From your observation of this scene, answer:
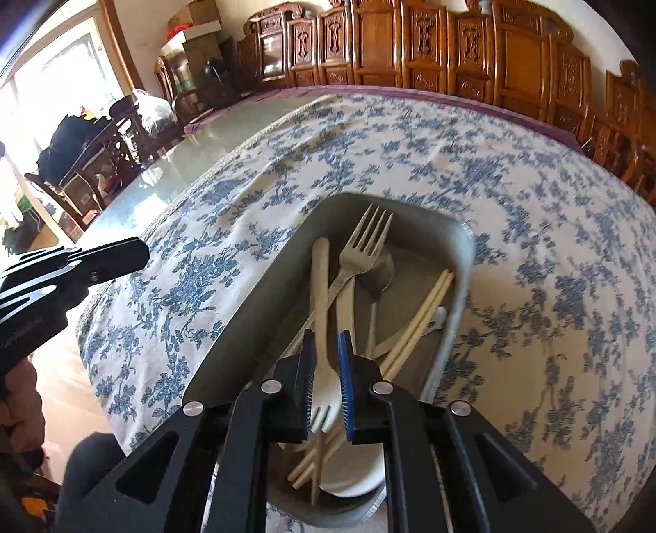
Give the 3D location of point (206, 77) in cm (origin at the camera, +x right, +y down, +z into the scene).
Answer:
(-80.9, -134.4, 115.5)

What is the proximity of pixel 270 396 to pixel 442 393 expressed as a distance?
0.130 meters

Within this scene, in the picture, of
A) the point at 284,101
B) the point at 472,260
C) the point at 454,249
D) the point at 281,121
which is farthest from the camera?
the point at 284,101

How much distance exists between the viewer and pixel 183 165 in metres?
0.471

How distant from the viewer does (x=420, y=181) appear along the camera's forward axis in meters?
0.278

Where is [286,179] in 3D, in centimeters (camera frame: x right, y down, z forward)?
(-5.5, -13.4, 32.8)

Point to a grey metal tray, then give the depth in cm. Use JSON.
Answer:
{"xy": [263, 312], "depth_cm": 16.8}

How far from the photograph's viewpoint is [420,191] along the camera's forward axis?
0.878 ft

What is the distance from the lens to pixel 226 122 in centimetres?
61.3

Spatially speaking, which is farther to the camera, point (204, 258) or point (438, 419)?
point (204, 258)

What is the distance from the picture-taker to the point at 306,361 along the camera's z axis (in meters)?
0.095

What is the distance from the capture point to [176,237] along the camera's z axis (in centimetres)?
30.3

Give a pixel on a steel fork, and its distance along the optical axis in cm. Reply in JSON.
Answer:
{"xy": [361, 250], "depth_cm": 19.8}

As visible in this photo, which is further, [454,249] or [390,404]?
[454,249]

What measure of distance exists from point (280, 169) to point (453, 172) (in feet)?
0.798

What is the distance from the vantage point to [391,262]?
0.204 metres

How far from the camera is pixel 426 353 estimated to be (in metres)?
0.165

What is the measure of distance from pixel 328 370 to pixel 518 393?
0.470 feet

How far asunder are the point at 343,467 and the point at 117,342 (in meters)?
0.281
